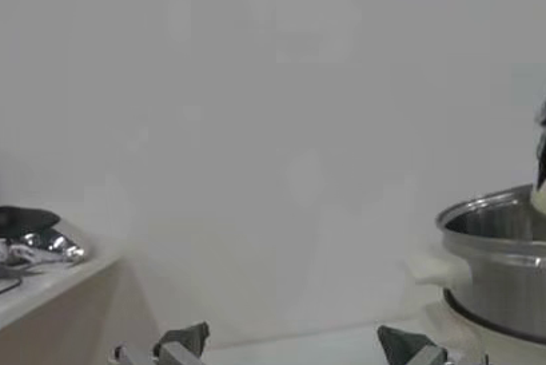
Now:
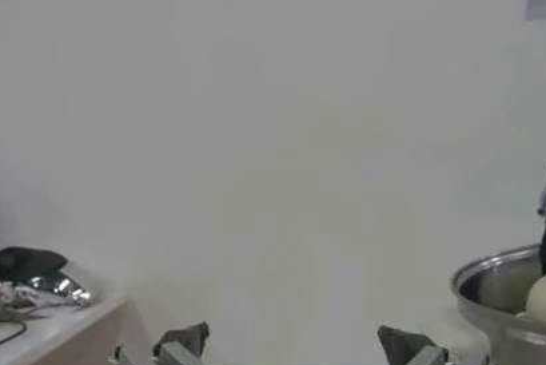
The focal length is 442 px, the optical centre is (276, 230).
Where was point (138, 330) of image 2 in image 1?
[133, 288]
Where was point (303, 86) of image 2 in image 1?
[293, 38]
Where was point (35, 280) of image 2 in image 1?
[28, 236]
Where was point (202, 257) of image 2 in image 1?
[194, 213]
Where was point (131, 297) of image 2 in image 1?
[125, 254]
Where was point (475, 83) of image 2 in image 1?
[465, 33]
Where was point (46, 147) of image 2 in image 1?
[33, 106]
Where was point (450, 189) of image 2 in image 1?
[439, 141]
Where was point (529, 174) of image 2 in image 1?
[517, 125]
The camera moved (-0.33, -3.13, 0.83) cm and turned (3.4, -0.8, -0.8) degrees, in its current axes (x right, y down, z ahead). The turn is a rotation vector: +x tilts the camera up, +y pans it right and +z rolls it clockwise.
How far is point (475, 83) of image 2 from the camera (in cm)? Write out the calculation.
Same point in image 1: (465, 33)
Lens distortion: small
Corrected for the turn = (465, 33) rotated by (-3.4, 0.8, 0.8) degrees = (470, 65)
Parallax in y = 65 - 83 = -18 px
Pixels from centre = 65 - 230 = -165 px
Depth = (focal length * move down - pixels from centre * move ahead) / parallax = (442 * (-3.13) - (-165) * 0.83) / (-18) = (-1383.46 - (-136.95)) / (-18) = -1246.51 / (-18) = 69.3 cm
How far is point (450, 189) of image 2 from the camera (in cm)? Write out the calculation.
Same point in image 1: (439, 141)
Lens distortion: small
Corrected for the turn = (439, 141) rotated by (-3.4, 0.8, 0.8) degrees = (445, 170)
Parallax in y = 170 - 189 = -19 px
Pixels from centre = 170 - 230 = -60 px
Depth = (focal length * move down - pixels from centre * move ahead) / parallax = (442 * (-3.13) - (-60) * 0.83) / (-19) = (-1383.46 - (-49.8)) / (-19) = -1333.66 / (-19) = 70.2 cm
